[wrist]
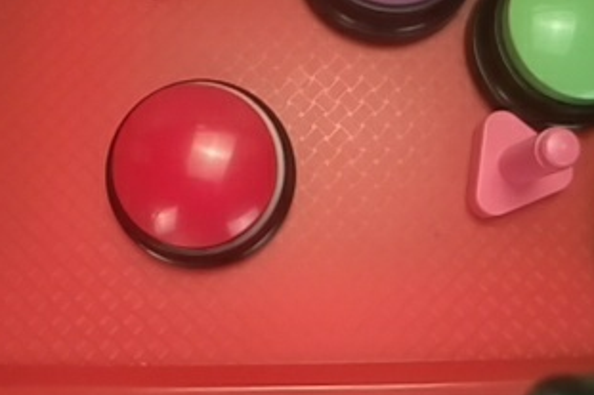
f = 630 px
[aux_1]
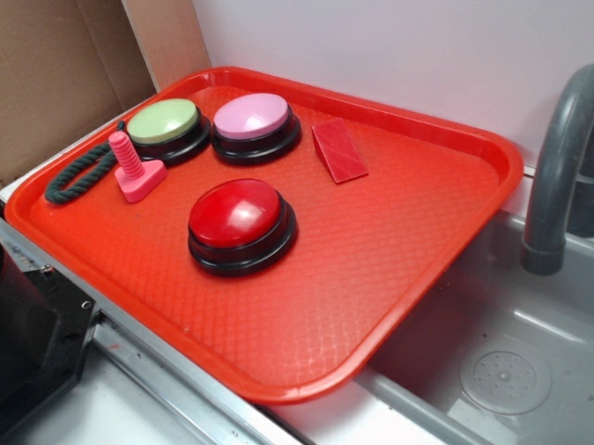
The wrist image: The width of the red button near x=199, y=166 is 7 cm.
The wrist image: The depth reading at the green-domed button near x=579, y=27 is 27 cm.
